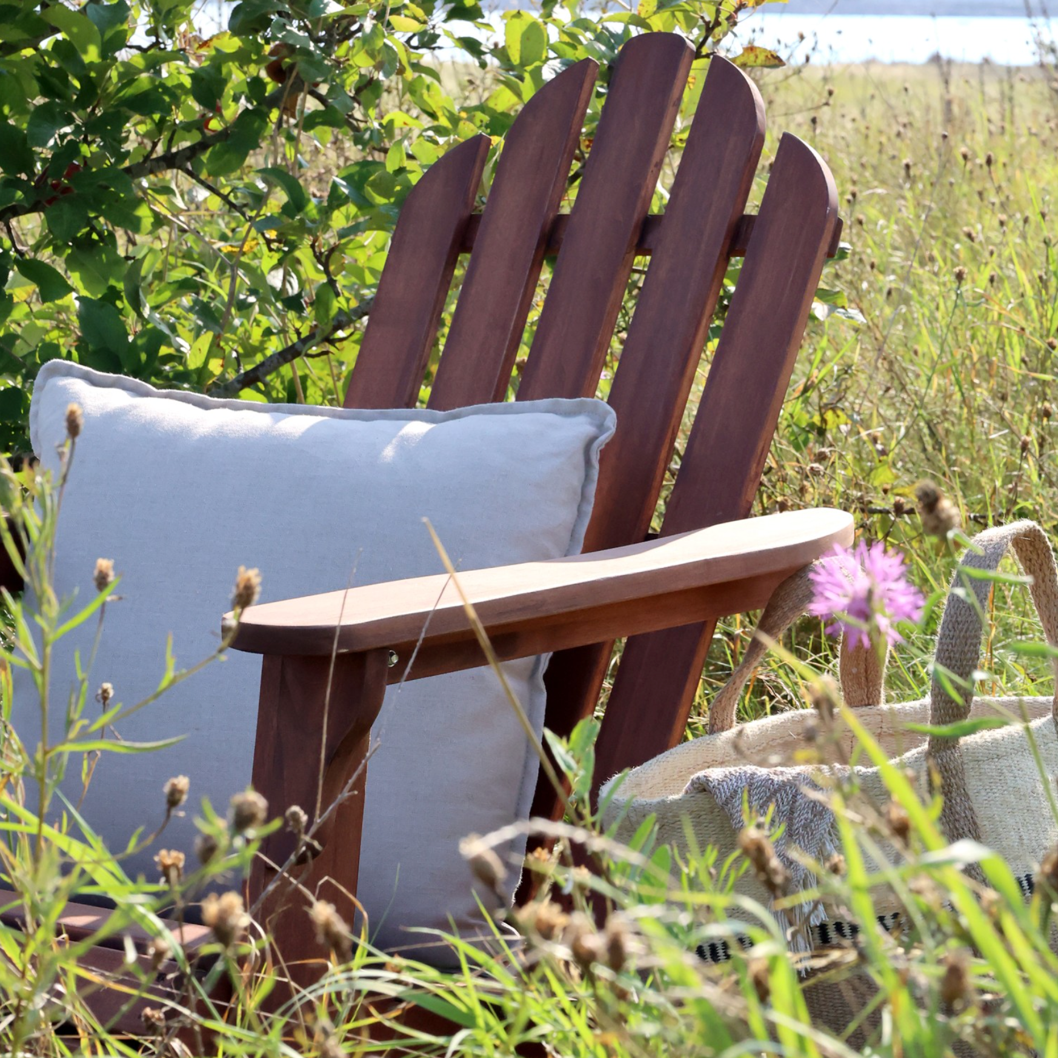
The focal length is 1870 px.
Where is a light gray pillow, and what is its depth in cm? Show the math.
Position in the image: (299, 547)
Edge pixels: (32, 412), (535, 758)
Size in pixels = sqrt((535 - 32)^2 + (758 - 412)^2) = 611 px
Actual size ≈ 58.9 cm
Distance from the camera = focal length * actual size / size in pixels = 1870 * 58.9 / 611 = 180.3 cm
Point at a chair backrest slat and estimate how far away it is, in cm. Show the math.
Position in the image: (666, 349)
Edge pixels: (538, 809), (740, 74)
Size in pixels = sqrt((740 - 538)^2 + (809 - 74)^2) = 762 px
Actual size ≈ 85.9 cm
Distance from the camera = focal length * actual size / size in pixels = 1870 * 85.9 / 762 = 210.8 cm
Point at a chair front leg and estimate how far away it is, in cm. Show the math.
Position in the image: (313, 783)
Edge pixels: (294, 977), (326, 656)
Size in pixels = sqrt((326 - 294)^2 + (977 - 656)^2) = 323 px
Actual size ≈ 24.8 cm
Distance from the camera = focal length * actual size / size in pixels = 1870 * 24.8 / 323 = 143.6 cm
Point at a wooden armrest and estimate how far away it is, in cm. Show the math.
Position in the image: (550, 597)
Edge pixels: (237, 648), (851, 537)
Size in pixels = sqrt((851 - 237)^2 + (648 - 537)^2) = 624 px
Actual size ≈ 52.4 cm
Distance from the camera = focal length * actual size / size in pixels = 1870 * 52.4 / 624 = 157.0 cm
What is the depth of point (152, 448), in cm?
187.4
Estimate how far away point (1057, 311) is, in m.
2.861
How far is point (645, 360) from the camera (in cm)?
211.5
